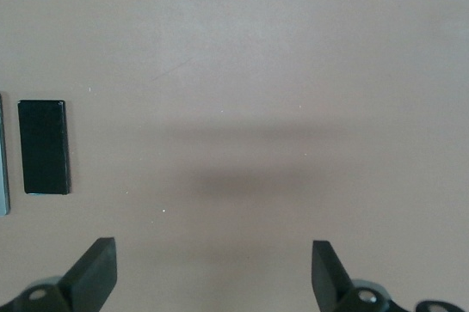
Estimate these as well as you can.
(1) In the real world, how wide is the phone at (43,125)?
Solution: About 76 mm.
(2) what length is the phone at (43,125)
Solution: About 156 mm.
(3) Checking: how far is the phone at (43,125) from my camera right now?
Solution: About 535 mm.
